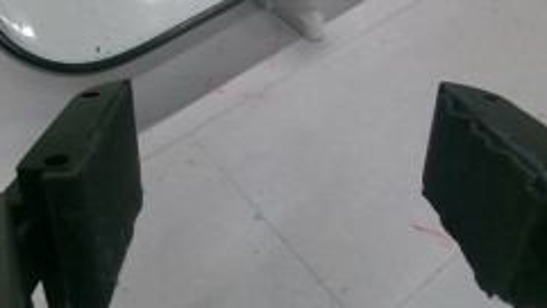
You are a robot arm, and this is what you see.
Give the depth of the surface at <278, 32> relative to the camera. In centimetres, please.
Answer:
around 21.3 cm
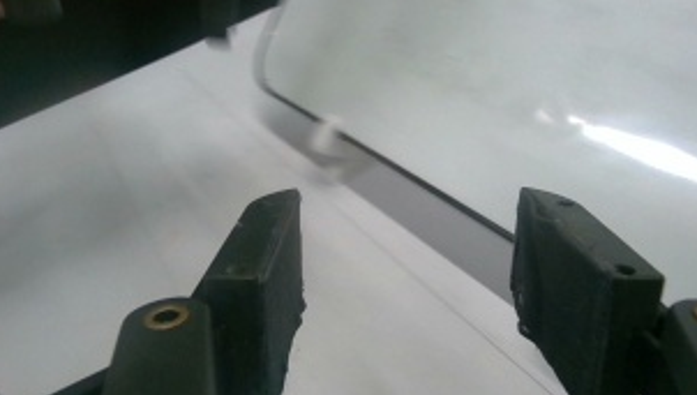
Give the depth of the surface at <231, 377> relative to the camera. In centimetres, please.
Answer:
around 7.5 cm
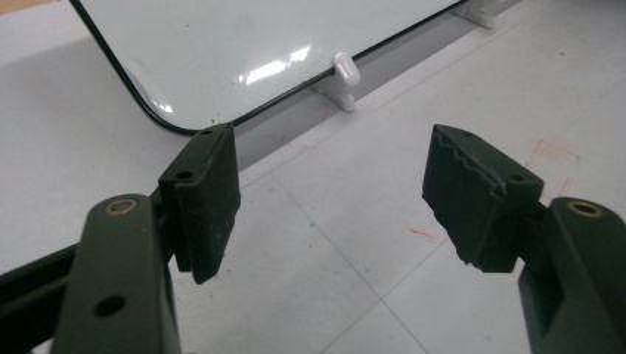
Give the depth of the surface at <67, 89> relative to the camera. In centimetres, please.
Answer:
around 23.2 cm
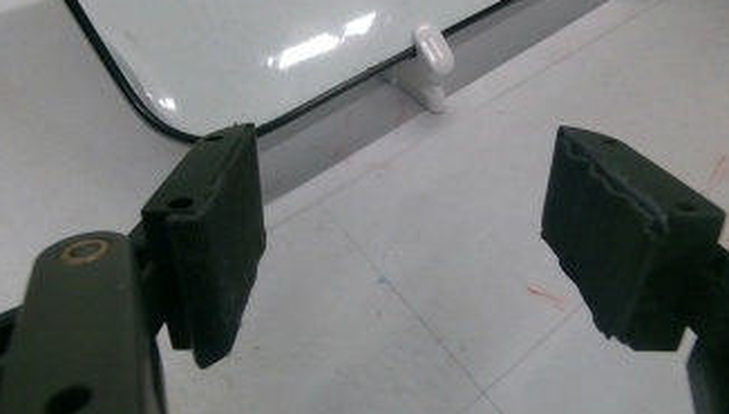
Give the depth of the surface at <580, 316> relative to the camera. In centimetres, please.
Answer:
around 16.2 cm
